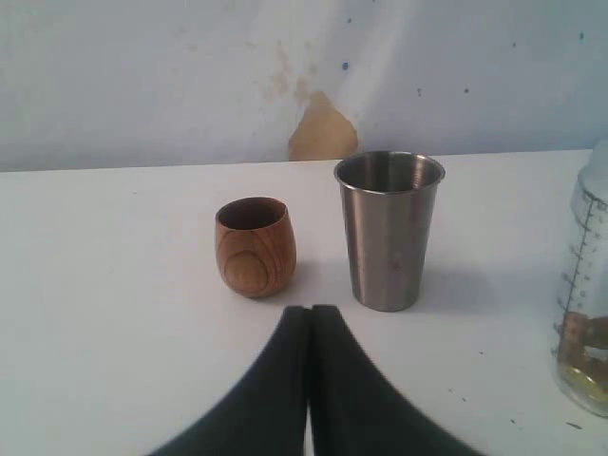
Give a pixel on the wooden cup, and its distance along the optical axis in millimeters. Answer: column 254, row 245, 381 millimeters
